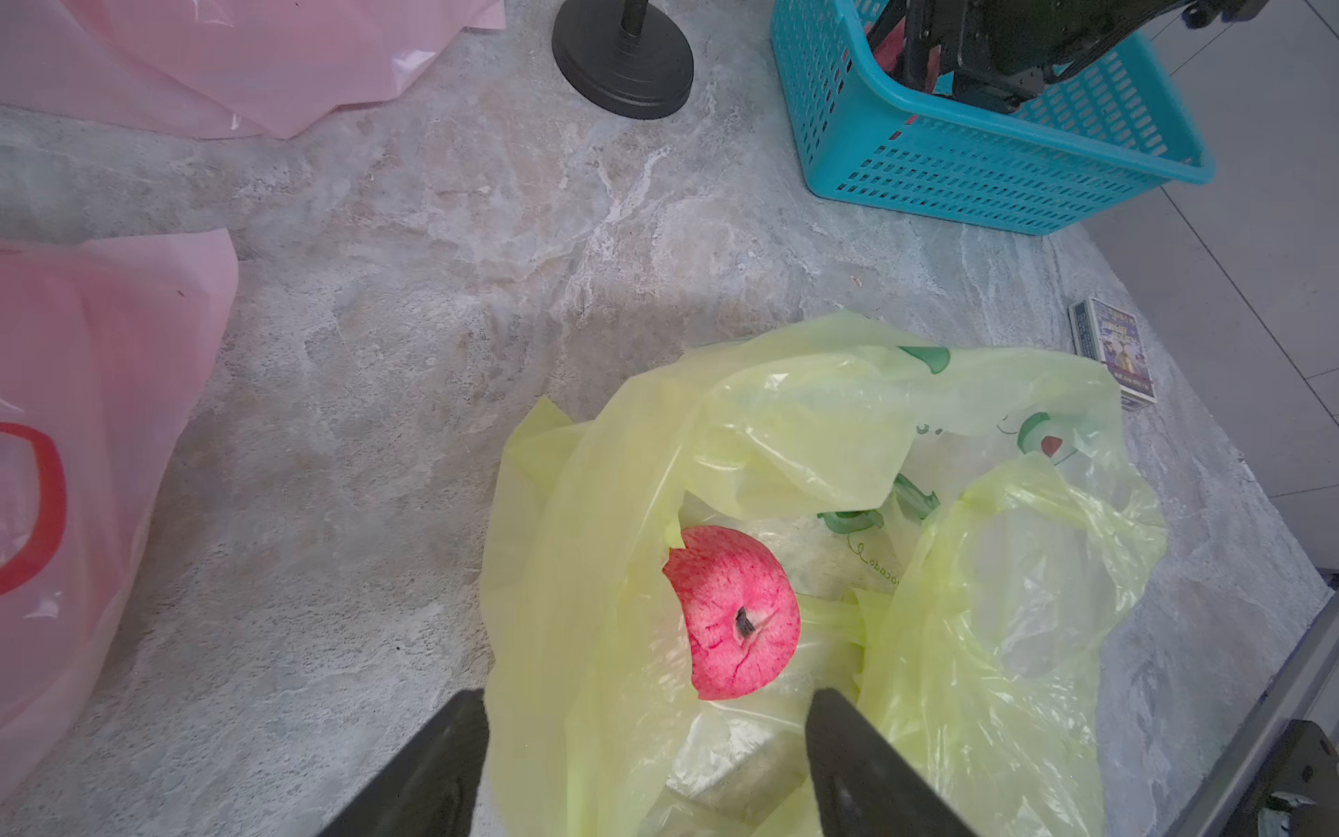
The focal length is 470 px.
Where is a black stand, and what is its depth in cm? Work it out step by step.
Location: (621, 50)
Endpoints: (555, 59), (692, 59)
Size in pixels = 692 - 555 = 137 px
True size ≈ 10.7 cm
Distance from the camera = focal length * true size / size in pixels = 470 * 10.7 / 137 = 36.7 cm
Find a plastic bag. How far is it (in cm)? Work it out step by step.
Location: (987, 716)
Endpoints: (482, 575), (1148, 575)
Size in pixels = 1148 - 482 = 666 px
True size ≈ 31.5 cm
Distance from the camera = focal length * true size / size in pixels = 470 * 31.5 / 666 = 22.2 cm
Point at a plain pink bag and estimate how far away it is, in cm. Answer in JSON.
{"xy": [192, 68], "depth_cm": 21.4}
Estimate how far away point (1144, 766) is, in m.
0.30
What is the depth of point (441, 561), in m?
0.23
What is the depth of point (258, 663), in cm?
19.5
